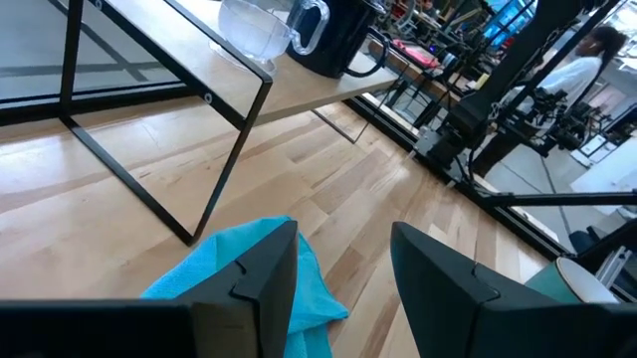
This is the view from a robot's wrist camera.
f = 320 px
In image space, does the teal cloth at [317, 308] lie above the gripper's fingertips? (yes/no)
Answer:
No.
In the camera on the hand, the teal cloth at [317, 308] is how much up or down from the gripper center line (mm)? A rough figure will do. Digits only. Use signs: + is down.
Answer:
164
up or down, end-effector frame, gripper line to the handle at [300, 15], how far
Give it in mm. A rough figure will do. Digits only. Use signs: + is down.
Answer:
-97
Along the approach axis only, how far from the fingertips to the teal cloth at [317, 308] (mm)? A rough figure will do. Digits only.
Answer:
151
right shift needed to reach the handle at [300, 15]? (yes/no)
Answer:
No.
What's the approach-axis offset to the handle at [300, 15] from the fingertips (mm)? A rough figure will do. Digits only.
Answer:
216
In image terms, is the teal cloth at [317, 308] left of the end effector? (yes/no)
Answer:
Yes.
